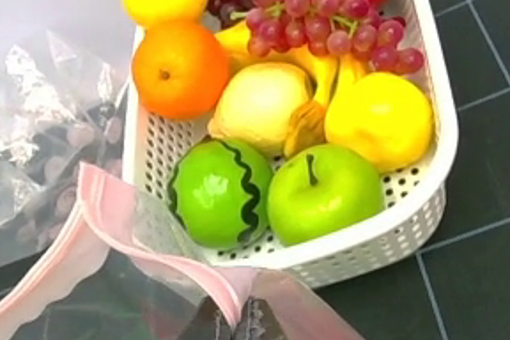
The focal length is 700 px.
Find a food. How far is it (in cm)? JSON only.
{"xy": [218, 185], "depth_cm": 48.4}
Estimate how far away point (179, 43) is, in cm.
51.9
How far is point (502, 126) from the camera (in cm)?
50.2
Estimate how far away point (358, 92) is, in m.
0.477
